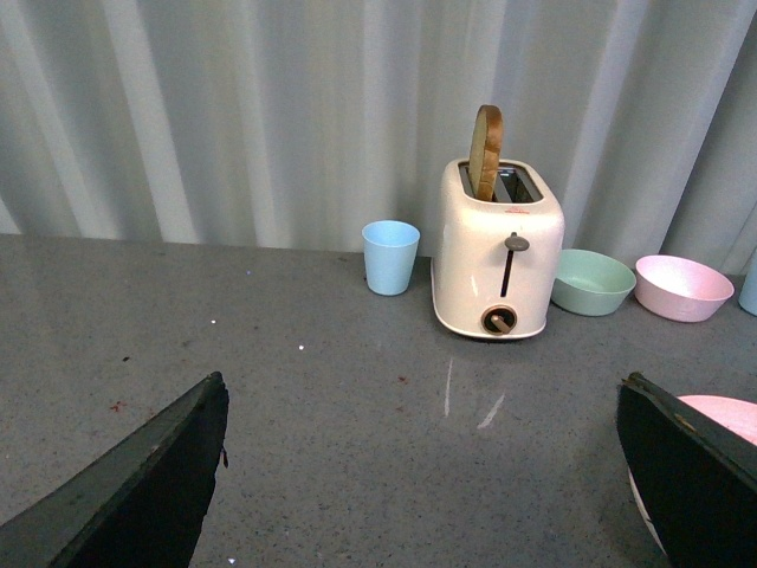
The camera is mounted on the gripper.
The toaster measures 137 mm across.
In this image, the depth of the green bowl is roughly 609 mm.
